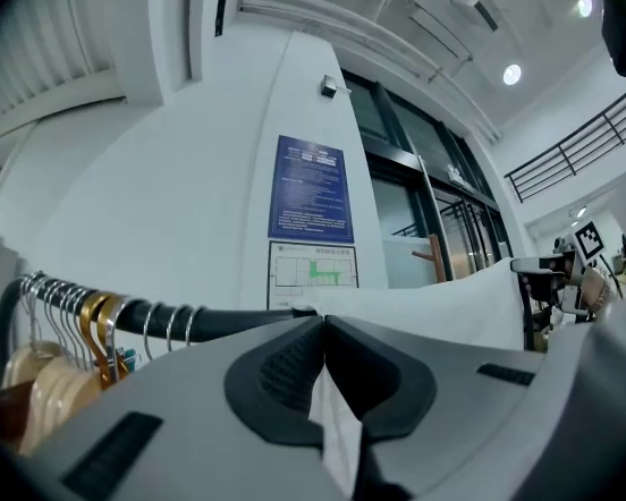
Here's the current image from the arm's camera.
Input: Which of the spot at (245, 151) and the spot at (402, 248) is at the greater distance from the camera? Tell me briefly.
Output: The spot at (402, 248).
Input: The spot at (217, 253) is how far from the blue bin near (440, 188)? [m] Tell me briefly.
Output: This photo doesn't show any blue bin.
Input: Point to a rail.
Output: (234, 321)
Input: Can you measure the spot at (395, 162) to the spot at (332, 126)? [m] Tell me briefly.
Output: 0.802 m or so.
